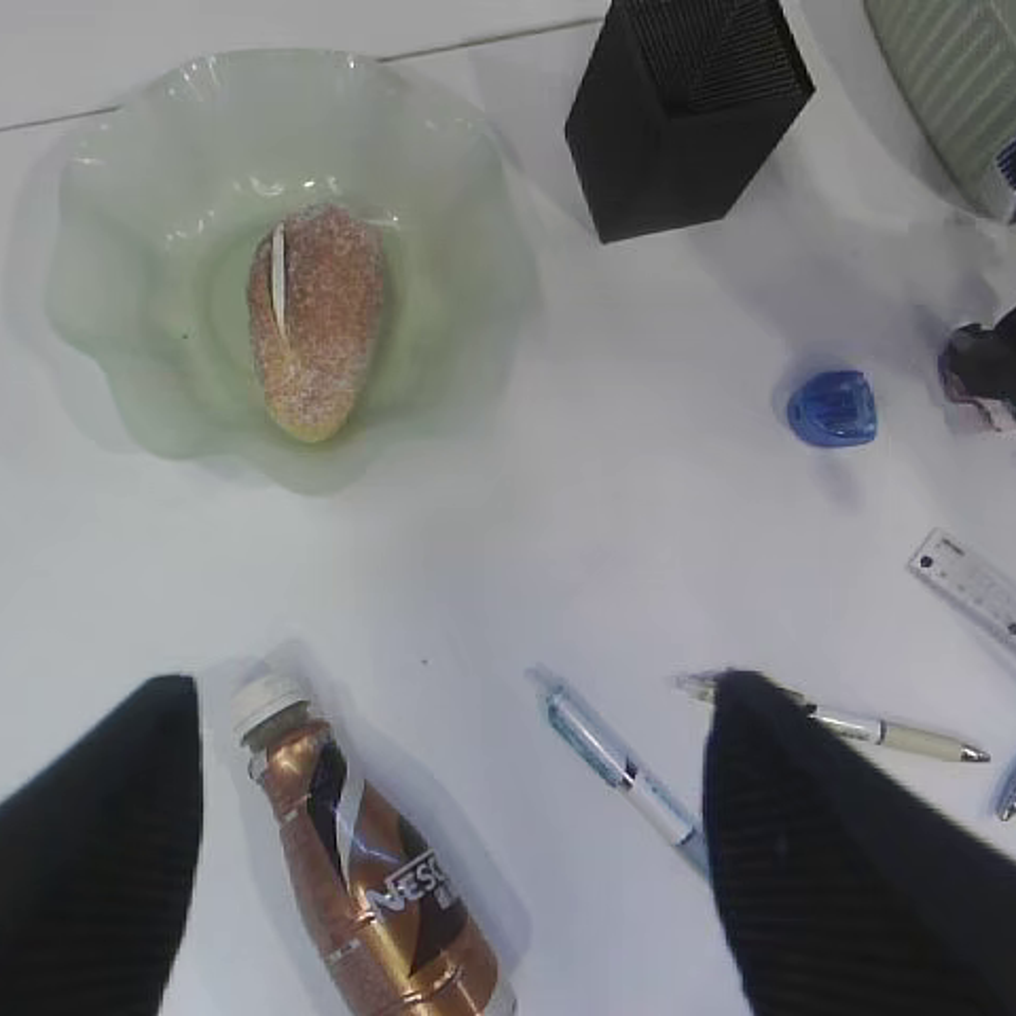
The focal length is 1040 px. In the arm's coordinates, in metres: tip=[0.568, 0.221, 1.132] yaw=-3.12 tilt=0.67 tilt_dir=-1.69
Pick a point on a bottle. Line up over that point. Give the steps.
Bottle: at (403, 947)
Where the gripper would land: (354, 775)
Gap right in the picture ~ 0.020 m
Gap up in the picture ~ -0.059 m
Picture right, in the arm's axes = (cos(yaw), sin(yaw)) = (cos(-3.12), sin(-3.12)) = (-1.000, -0.022)
Picture up, in the arm's axes = (-sin(yaw), cos(yaw)) = (0.022, -1.000)
Move = gap right * picture right + gap up * picture up = 0.020 * (-1.000, -0.022) + (-0.059) * (0.022, -1.000) = (-0.021, 0.059) m
Goal = tip + move = (0.568, 0.221) + (-0.021, 0.059) = (0.547, 0.280) m
Distance to move = sqrt((-0.021)**2 + 0.059**2) = 0.063 m
Lined up before the move (within 0.02 m)? 0.063 >= 0.02, so no
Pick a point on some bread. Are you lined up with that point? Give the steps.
Bread: at (314, 339)
Where the gripper would land: (354, 775)
Gap right in the picture ~ -0.023 m
Gap up in the picture ~ 0.183 m
Picture right, in the arm's axes = (cos(yaw), sin(yaw)) = (cos(-3.12), sin(-3.12)) = (-1.000, -0.022)
Picture up, in the arm's axes = (-sin(yaw), cos(yaw)) = (0.022, -1.000)
Move = gap right * picture right + gap up * picture up = -0.023 * (-1.000, -0.022) + 0.183 * (0.022, -1.000) = (0.027, -0.182) m
Goal = tip + move = (0.568, 0.221) + (0.027, -0.182) = (0.595, 0.039) m
Distance to move = sqrt(0.027**2 + (-0.182)**2) = 0.184 m
Lined up (within 0.02 m)? 0.184 >= 0.02, so no
